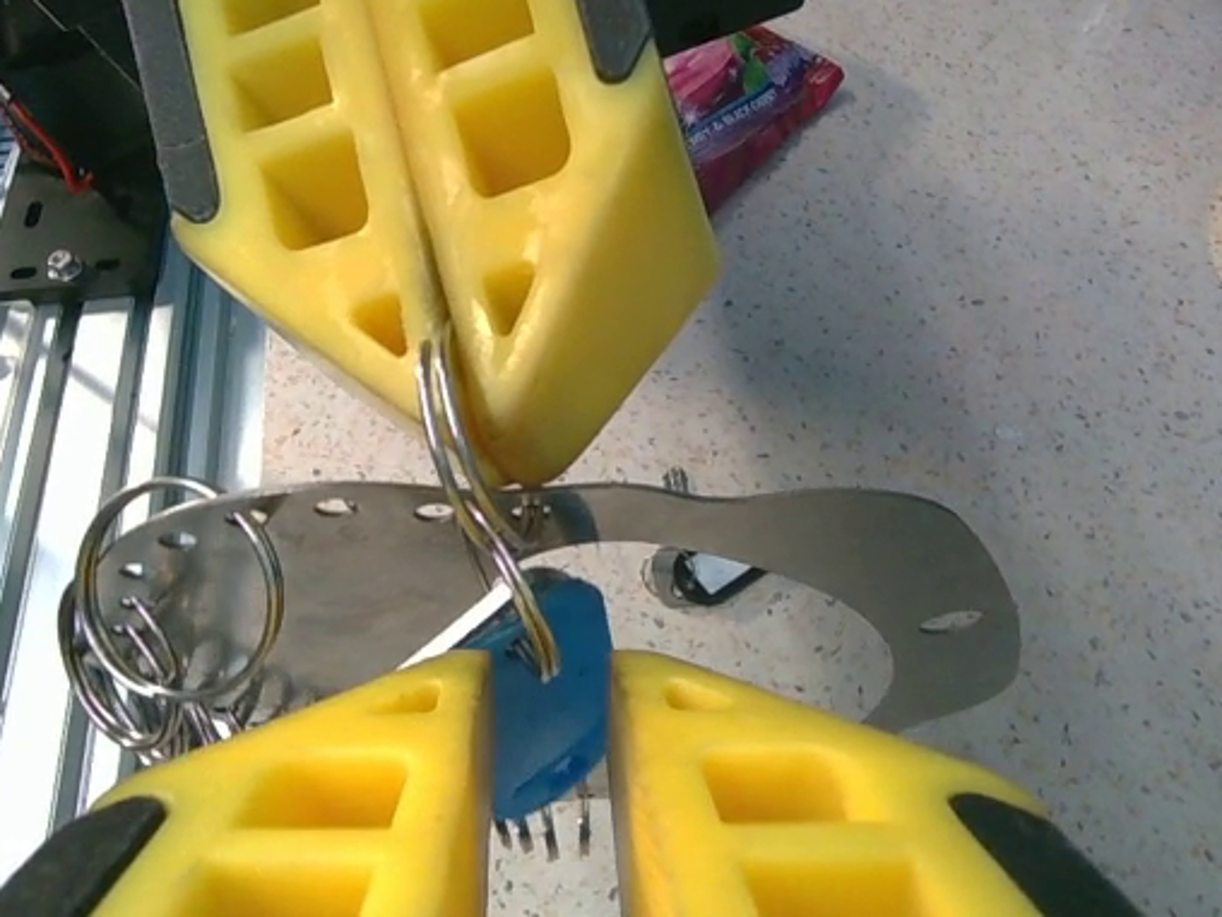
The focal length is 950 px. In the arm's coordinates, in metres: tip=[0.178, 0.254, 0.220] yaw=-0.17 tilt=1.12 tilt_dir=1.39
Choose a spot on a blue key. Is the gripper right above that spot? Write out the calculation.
Blue key: at (547, 730)
Where the gripper would land: (549, 726)
Offset right in the image ≈ 0.000 m
Offset up in the image ≈ 0.000 m
Image right, in the arm's axes = (cos(yaw), sin(yaw)) = (cos(-0.17), sin(-0.17)) = (0.986, -0.169)
Image up, in the arm's axes = (-sin(yaw), cos(yaw)) = (0.169, 0.986)
Move = offset right × image right + offset up × image up = 0.000 × (0.986, -0.169) + 0.000 × (0.169, 0.986) = (0.000, 0.000) m
Goal = tip + move = (0.178, 0.254) + (0.000, 0.000) = (0.178, 0.254) m
Distance to move = √(0.000² + 0.000²) = 0.000 m
Lined up (within 0.02 m)? 0.000 < 0.02, so yes
